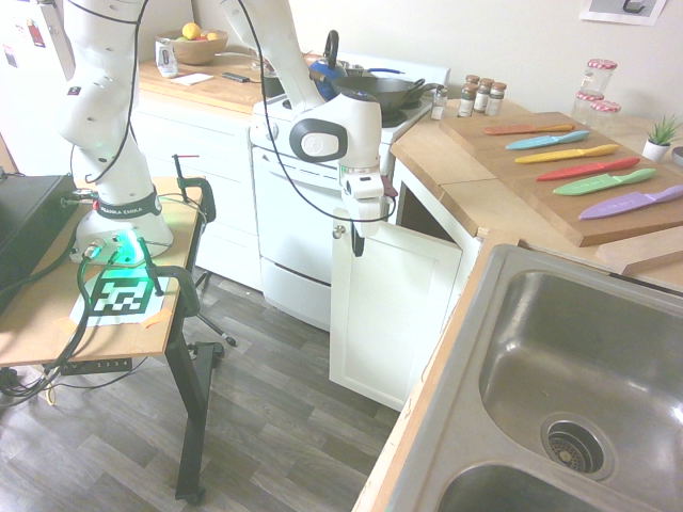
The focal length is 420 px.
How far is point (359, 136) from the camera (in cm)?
78.1
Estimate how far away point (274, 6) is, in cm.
66.0
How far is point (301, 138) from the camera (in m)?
0.769
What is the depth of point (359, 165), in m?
0.811
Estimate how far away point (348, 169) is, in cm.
82.1
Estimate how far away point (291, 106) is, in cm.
86.3
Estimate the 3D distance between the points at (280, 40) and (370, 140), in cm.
23.2
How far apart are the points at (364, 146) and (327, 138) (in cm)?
7.5
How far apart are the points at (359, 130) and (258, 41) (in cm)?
22.6
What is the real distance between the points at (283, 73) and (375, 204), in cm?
31.2
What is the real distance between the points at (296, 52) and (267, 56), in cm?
5.8
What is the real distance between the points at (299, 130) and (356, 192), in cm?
15.5
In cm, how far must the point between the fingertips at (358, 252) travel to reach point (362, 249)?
2.0
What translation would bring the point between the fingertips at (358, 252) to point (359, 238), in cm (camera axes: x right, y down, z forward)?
0.1, -3.0, -3.9
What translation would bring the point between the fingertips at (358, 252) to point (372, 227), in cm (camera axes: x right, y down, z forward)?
2.4, -4.7, -14.3
